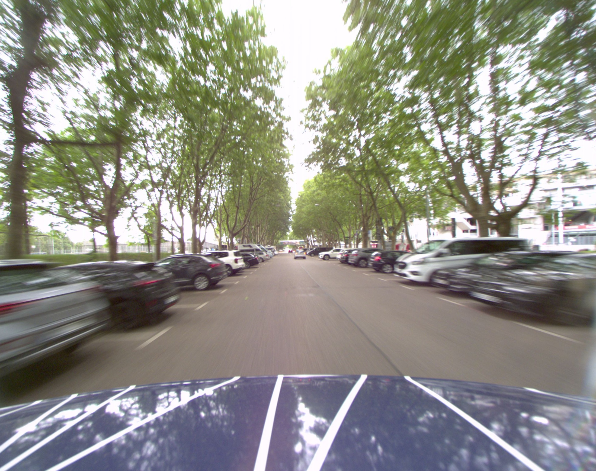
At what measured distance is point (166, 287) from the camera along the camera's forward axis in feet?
18.4

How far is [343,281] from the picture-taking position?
1169 cm

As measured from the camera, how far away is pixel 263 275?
15.7m

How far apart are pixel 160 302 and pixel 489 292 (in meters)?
7.22

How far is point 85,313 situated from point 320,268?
16.8m

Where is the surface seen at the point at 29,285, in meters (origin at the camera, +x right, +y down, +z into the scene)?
(-3.93, 0.72, 3.29)

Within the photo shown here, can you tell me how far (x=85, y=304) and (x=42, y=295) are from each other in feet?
1.71

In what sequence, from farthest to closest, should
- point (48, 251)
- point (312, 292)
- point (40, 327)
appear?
point (48, 251) → point (312, 292) → point (40, 327)

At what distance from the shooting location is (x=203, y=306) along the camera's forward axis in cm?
736

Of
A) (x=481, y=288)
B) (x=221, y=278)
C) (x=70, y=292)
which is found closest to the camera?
(x=70, y=292)

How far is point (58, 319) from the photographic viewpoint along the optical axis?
2.88 metres

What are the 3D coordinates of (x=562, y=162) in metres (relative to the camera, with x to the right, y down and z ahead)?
(22.99, -6.30, 23.81)

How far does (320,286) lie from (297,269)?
778 centimetres

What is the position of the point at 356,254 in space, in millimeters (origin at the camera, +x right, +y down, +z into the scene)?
(4553, 1549, 19882)

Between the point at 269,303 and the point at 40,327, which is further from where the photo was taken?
the point at 269,303

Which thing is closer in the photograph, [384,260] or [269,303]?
[269,303]

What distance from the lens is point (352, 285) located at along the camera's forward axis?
10531 millimetres

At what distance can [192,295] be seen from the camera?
9321 millimetres

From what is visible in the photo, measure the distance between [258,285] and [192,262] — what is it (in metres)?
3.20

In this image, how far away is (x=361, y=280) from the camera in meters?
12.1

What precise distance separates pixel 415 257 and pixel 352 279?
126 inches

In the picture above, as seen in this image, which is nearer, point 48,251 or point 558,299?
point 558,299

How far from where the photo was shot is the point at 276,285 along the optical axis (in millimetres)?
11121
